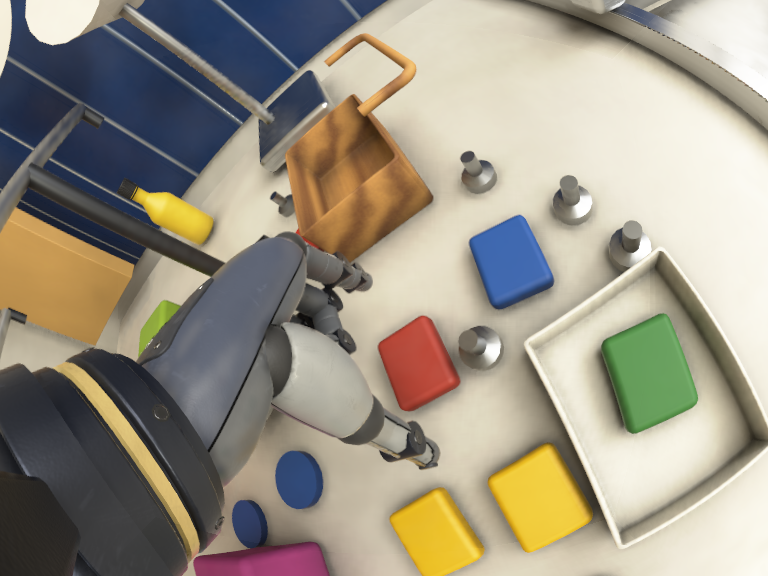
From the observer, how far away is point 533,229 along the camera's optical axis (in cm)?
21.8

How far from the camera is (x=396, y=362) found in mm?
225

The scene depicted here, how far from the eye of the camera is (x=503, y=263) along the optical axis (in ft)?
0.674

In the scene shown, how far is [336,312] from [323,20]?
0.690 metres

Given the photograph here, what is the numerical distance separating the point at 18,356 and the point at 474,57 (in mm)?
1646

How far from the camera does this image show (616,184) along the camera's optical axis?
190mm

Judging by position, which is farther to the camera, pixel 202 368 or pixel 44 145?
pixel 44 145

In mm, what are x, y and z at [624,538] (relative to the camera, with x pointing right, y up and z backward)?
(122, -127, -107)

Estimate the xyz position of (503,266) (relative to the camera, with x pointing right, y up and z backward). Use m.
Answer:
(0.076, 0.014, -0.205)

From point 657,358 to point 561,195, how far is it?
0.402ft

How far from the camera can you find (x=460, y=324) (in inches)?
8.88

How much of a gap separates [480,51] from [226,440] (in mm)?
425

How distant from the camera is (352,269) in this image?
0.189 m

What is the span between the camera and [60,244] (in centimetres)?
46.3

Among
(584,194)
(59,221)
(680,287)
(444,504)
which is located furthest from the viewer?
(59,221)

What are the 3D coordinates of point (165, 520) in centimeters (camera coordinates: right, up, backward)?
(-4.0, -4.3, -4.3)

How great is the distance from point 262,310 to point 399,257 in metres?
0.189

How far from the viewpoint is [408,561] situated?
178 millimetres

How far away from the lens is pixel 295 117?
0.413 meters

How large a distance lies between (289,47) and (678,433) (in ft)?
2.714

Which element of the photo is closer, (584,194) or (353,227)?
(584,194)

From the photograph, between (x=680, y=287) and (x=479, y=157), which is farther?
(x=479, y=157)

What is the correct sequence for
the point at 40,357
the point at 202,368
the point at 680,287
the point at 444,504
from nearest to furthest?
the point at 202,368 < the point at 680,287 < the point at 444,504 < the point at 40,357
